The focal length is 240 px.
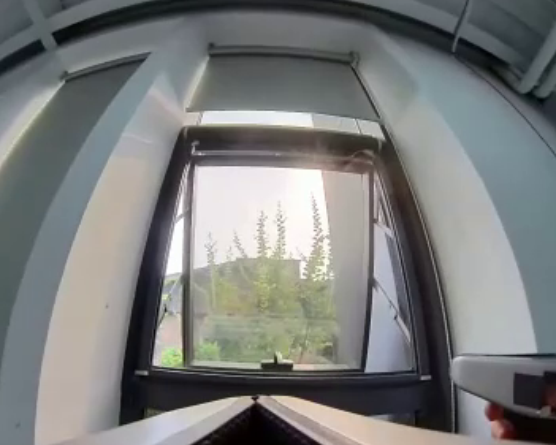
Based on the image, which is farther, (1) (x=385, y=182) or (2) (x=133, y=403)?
(1) (x=385, y=182)

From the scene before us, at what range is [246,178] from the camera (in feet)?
2.94

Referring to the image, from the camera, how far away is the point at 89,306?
0.30 metres

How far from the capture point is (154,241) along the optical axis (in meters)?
0.56

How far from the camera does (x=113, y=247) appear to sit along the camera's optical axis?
39.2cm

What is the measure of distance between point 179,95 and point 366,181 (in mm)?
733

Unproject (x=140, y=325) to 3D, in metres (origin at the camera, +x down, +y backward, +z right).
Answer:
(0.218, -0.445, -0.308)

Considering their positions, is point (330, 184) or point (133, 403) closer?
point (133, 403)

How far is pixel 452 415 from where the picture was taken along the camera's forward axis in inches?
14.01

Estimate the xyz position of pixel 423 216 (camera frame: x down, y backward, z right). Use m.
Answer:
(-0.033, -0.659, 0.424)

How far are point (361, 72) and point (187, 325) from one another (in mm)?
1410

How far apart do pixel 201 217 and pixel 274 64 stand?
84.3 centimetres

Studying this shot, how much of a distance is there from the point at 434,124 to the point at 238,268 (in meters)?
0.76

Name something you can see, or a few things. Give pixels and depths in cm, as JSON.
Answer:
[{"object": "insect screen", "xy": [284, 86], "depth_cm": 97.9}]

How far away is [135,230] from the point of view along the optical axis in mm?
487

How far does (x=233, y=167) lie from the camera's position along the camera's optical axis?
2.950 feet

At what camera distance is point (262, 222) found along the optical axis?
873mm

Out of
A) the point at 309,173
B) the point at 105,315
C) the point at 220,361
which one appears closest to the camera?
the point at 105,315
